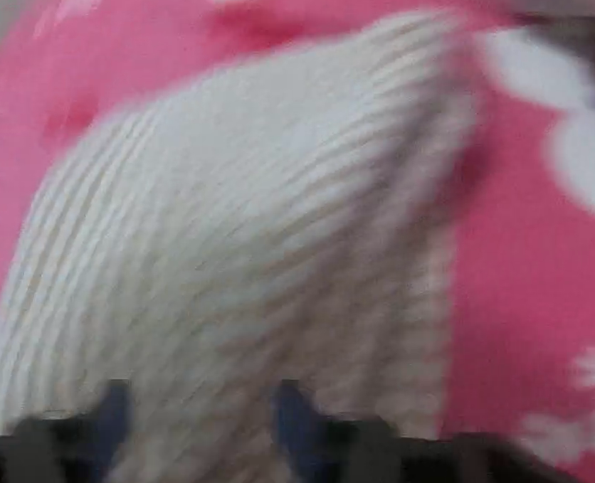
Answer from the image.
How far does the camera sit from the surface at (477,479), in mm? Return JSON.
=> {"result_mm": 75}
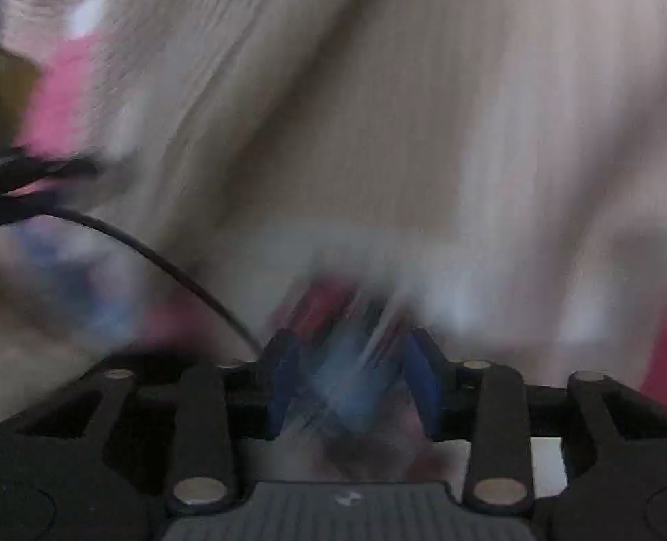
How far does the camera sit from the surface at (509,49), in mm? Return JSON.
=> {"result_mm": 161}
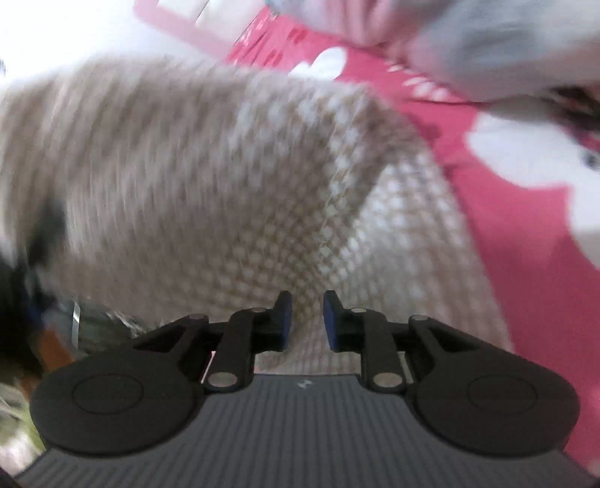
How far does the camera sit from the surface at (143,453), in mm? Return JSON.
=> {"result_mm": 32}
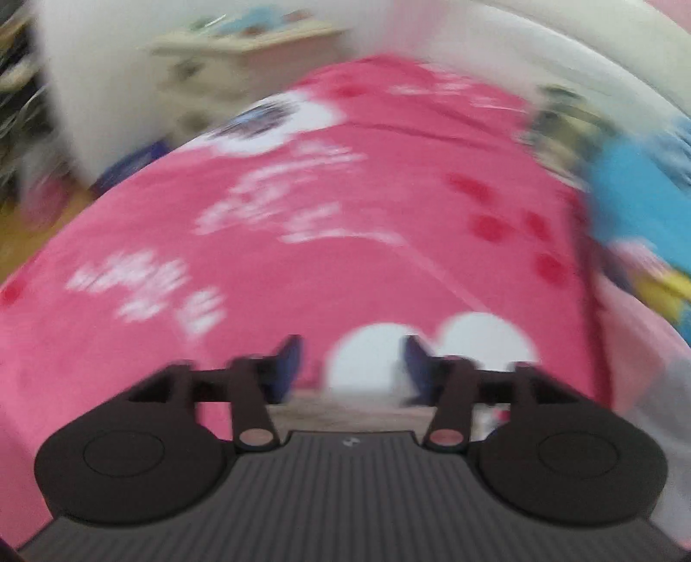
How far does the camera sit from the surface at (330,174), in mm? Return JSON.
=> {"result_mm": 295}
